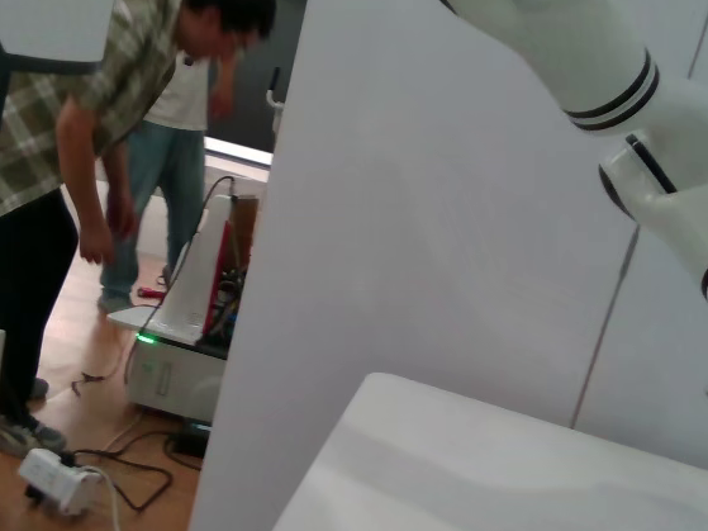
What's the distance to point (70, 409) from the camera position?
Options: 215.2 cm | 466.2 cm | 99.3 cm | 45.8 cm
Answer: 215.2 cm
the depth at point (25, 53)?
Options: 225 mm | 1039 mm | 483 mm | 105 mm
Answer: 225 mm
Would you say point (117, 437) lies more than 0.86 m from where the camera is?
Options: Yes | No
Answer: Yes
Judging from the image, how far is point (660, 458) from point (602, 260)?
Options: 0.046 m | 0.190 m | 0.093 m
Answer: 0.190 m
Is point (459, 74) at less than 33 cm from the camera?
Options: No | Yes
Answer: No
